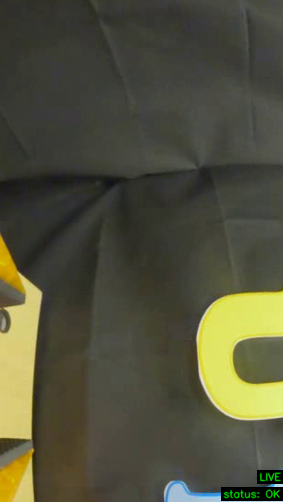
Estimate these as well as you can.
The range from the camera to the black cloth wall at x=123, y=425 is 20.9 in.
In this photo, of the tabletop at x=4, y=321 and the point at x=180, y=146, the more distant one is the point at x=180, y=146.
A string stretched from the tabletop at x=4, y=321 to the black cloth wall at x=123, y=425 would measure 15.4 in.
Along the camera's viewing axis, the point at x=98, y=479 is 18.4 in out.
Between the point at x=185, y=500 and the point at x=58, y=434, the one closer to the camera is the point at x=185, y=500.
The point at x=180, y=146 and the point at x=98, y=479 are 37.3 in apart.
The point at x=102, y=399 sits 22.7 in from the camera.
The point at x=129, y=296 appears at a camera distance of 28.5 in.
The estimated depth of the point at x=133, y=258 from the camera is 31.2 in.
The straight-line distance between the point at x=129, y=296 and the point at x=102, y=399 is 10.3 in.
